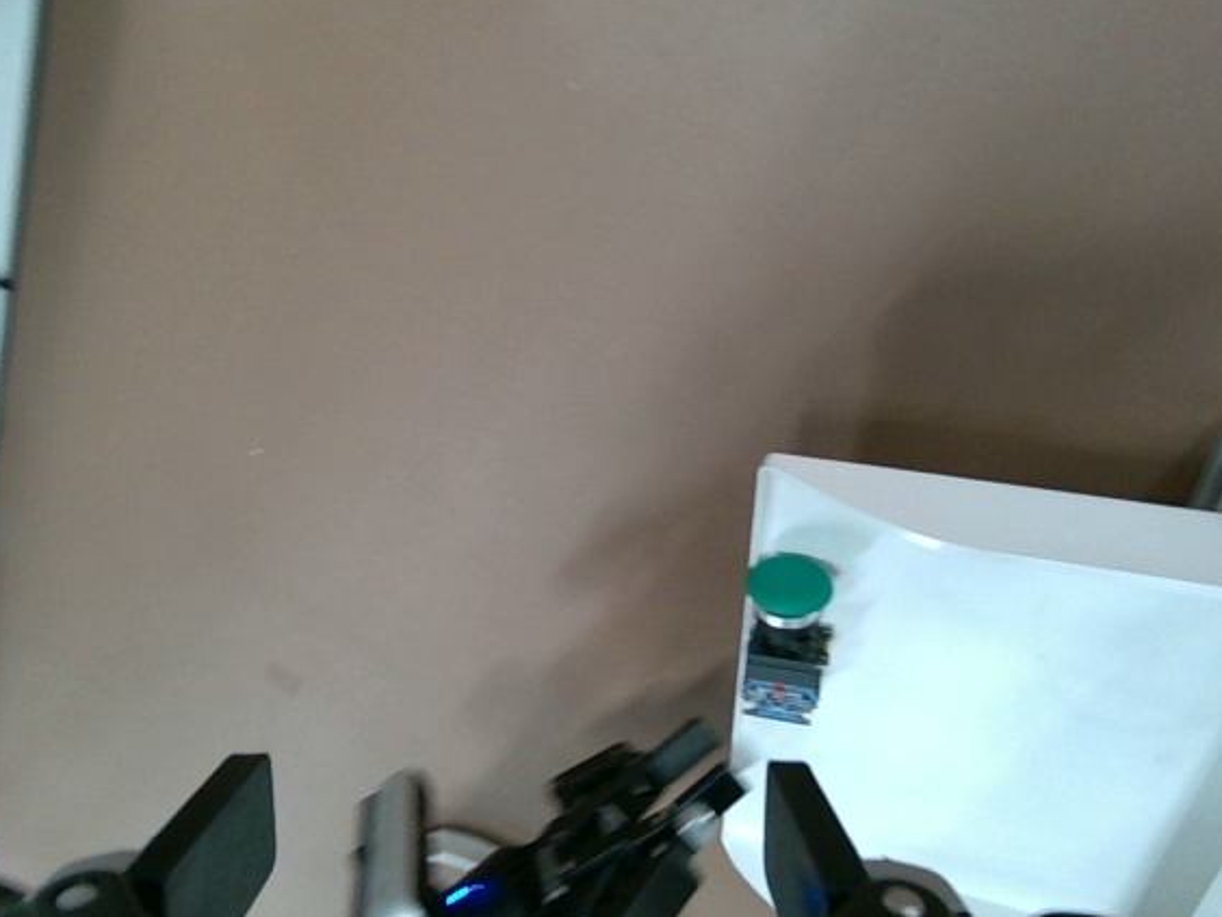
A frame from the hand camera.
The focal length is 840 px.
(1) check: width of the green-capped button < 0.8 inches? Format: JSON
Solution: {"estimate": false}
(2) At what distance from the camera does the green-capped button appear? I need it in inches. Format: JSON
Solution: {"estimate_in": 14.8}
